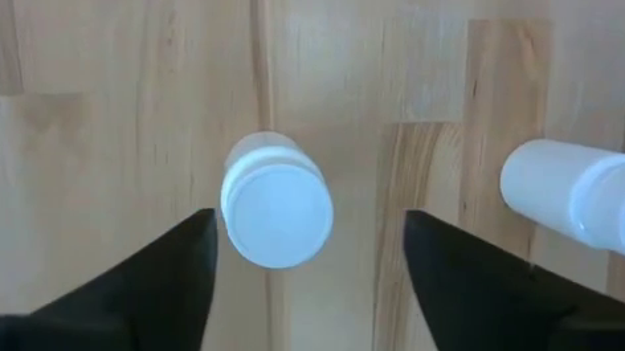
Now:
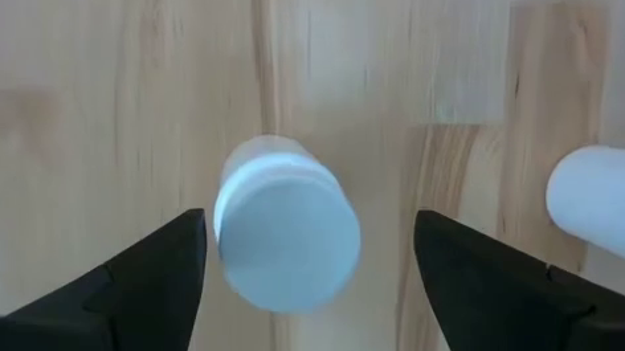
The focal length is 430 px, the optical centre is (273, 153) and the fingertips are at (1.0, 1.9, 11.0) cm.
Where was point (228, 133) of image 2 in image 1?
[230, 130]
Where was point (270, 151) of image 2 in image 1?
[266, 145]
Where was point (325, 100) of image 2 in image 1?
[311, 101]
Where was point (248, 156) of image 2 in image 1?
[247, 150]
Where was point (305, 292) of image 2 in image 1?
[291, 255]
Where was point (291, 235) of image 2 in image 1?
[282, 212]
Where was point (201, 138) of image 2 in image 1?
[208, 134]
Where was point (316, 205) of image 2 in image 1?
[302, 189]
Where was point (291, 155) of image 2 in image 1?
[283, 149]
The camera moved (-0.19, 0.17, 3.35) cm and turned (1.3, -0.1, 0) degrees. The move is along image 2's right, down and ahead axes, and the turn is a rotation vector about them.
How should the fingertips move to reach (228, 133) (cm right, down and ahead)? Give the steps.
Same point in image 1: (230, 130)
Lens distortion: small
Corrected for the turn = (230, 130) rotated by (-1.3, 0.1, 0) degrees = (231, 140)
Disparity in y = 140 − 133 = 7 px, too small to triangulate
Depth by eye ≈ 17.1 cm
Right of the camera = (x − centre x) × depth / focal length = (228 − 273) × 17.1 / 430 = -1.8 cm
Down from the camera = (y − centre y) × depth / focal length = (133 − 153) × 17.1 / 430 = -0.8 cm
Offset = (right, down, depth) − fingertips = (-1.8, -0.8, 17.1) − (1.0, 1.9, 11.0) = (-2.8, -2.7, 6.1) cm
If I closed now, would that point be between the fingertips? no
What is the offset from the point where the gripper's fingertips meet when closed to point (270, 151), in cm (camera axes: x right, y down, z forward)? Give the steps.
Same point in image 1: (266, 145)
Lens distortion: small
Corrected for the turn = (266, 145) rotated by (-1.3, 0.1, 0) degrees = (267, 155)
Disparity in y = 155 − 151 = 4 px, too small to triangulate
Depth by eye ≈ 13.5 cm
Right of the camera = (x − centre x) × depth / focal length = (270 − 273) × 13.5 / 430 = -0.1 cm
Down from the camera = (y − centre y) × depth / focal length = (151 − 153) × 13.5 / 430 = -0.1 cm
Offset = (right, down, depth) − fingertips = (-0.1, -0.1, 13.5) − (1.0, 1.9, 11.0) = (-1.1, -2.0, 2.5) cm
If I closed now, would that point be between the fingertips? no
